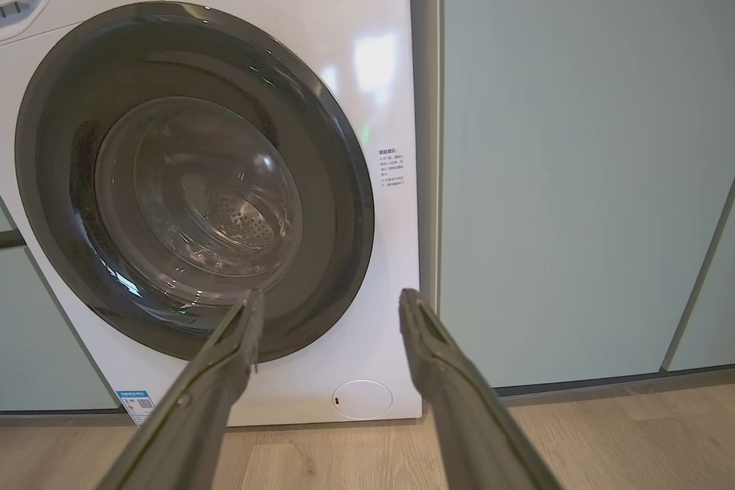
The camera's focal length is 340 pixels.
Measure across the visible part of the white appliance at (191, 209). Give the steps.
Physical span ≈ 60.7 cm
Endpoints: (11, 214), (416, 204)
Span in the image = √((416 - 11)² + (214 - 204)²) = 405 px
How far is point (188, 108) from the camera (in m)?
0.439
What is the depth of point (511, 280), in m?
0.528
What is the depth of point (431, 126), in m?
0.440
